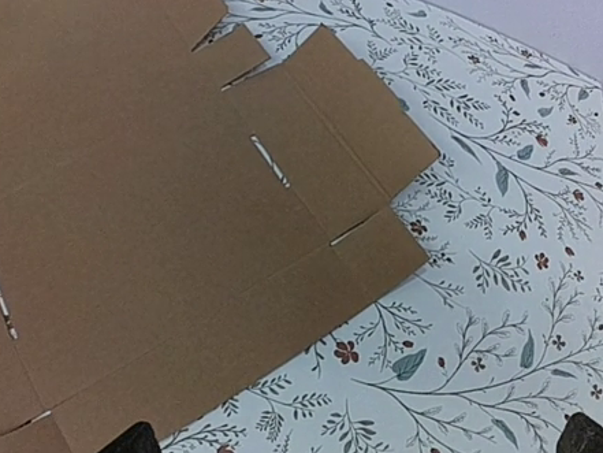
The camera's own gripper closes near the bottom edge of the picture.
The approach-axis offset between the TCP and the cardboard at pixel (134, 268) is 21.6 cm.
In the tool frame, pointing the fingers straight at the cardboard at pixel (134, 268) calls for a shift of 16.6 cm to the left and 8.9 cm down.
